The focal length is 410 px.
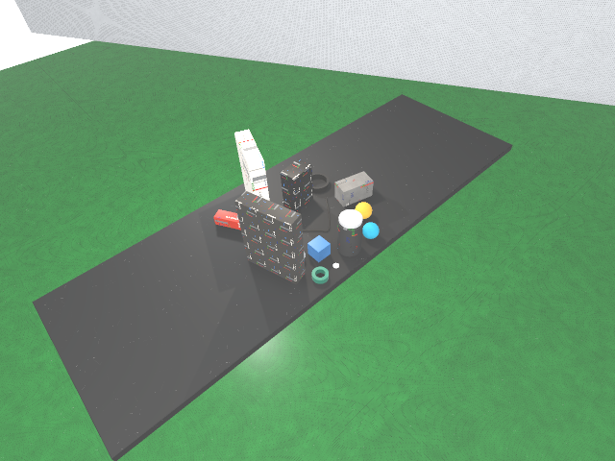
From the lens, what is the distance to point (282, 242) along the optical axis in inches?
46.34

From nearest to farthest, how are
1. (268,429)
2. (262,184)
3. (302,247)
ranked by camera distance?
1. (302,247)
2. (262,184)
3. (268,429)

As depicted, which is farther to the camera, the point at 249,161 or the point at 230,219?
the point at 230,219

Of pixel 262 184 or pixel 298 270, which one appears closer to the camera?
pixel 298 270

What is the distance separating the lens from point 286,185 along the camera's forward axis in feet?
4.761

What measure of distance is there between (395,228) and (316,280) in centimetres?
36.0

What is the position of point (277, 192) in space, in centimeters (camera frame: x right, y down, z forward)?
(-11.7, -14.6, 159.6)

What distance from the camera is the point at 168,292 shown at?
1298mm

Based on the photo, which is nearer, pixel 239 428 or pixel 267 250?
pixel 267 250

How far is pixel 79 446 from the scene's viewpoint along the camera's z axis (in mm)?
1796

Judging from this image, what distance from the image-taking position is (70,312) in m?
1.260

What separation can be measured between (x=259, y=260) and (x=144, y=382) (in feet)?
1.554

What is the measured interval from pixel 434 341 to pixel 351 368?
0.446 meters

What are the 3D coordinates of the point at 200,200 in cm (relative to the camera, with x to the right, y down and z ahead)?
(-73.4, -20.7, 283.9)

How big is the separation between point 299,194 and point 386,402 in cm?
106.5

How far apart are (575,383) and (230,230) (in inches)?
67.37

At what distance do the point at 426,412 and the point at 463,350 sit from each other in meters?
0.378

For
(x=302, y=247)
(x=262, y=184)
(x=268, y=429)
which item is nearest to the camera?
(x=302, y=247)

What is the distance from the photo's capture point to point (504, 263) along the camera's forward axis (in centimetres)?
237.8

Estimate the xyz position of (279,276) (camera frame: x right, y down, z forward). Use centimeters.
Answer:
(-9.1, 14.6, 132.3)

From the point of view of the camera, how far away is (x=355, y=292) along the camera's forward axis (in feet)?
7.486

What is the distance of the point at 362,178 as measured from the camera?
1.522 meters

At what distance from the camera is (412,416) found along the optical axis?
182.9 cm
